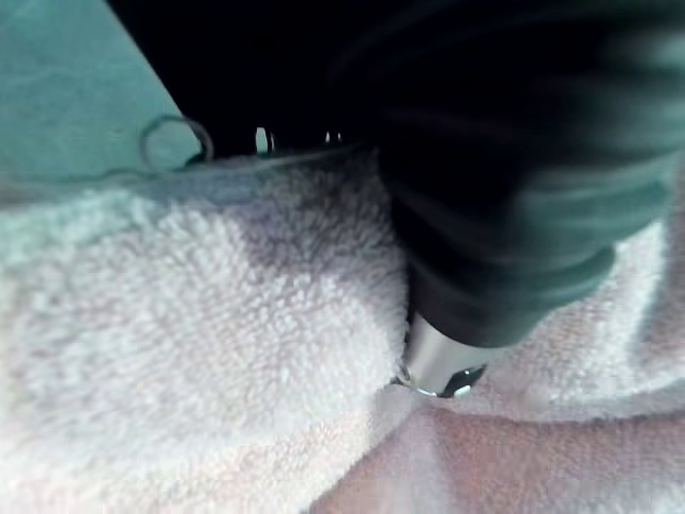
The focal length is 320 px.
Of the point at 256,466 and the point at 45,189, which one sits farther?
the point at 256,466

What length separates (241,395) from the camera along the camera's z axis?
78 mm

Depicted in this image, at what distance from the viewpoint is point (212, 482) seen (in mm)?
84

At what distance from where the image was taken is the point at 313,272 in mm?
76

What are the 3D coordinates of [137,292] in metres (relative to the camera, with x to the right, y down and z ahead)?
(-0.043, 0.005, 0.064)

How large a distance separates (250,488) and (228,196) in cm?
7.7

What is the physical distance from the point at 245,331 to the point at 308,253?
2.3 cm

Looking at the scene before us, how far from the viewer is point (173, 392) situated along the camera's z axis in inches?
2.84

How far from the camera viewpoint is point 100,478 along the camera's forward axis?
73mm

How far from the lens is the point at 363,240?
0.077 meters

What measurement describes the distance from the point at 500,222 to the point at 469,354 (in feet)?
0.114

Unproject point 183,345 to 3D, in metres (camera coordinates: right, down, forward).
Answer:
(-0.037, 0.017, 0.070)

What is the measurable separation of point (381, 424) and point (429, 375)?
0.035m

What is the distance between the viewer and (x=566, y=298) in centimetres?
6.8

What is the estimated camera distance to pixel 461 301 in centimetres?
7.0

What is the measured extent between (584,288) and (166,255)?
0.283 ft

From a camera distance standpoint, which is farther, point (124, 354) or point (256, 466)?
point (256, 466)

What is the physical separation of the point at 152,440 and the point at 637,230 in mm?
111

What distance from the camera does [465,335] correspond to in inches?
2.95

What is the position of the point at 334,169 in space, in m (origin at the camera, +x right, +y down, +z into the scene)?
(-0.004, -0.022, 0.074)
